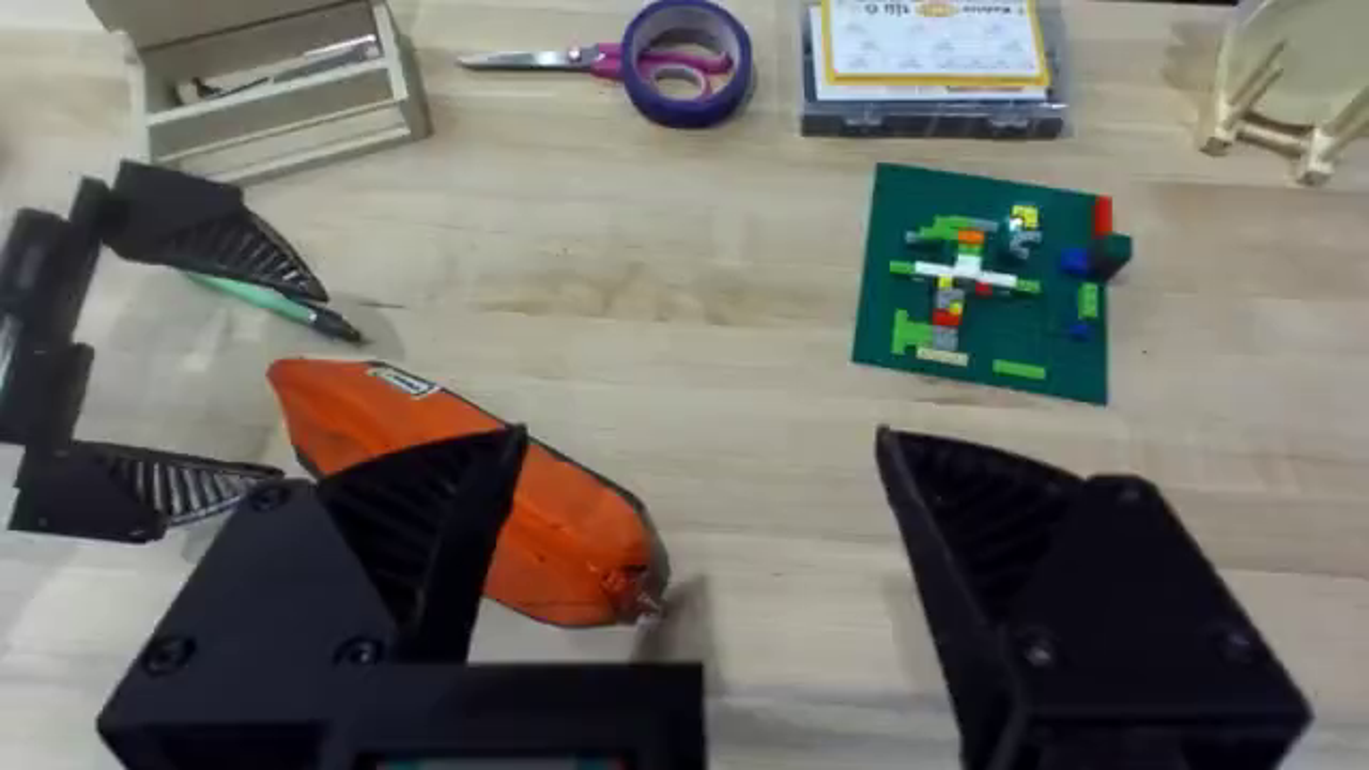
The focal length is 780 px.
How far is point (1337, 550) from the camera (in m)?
0.46
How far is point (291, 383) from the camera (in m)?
0.42
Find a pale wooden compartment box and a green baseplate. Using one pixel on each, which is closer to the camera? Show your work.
Pale wooden compartment box: at (339, 110), depth ≈ 57.5 cm
Green baseplate: at (1014, 328), depth ≈ 51.1 cm
Compare the depths: 51.1 < 57.5
Answer: green baseplate
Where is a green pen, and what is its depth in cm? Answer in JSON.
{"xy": [302, 317], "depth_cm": 51.5}
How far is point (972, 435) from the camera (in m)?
0.49
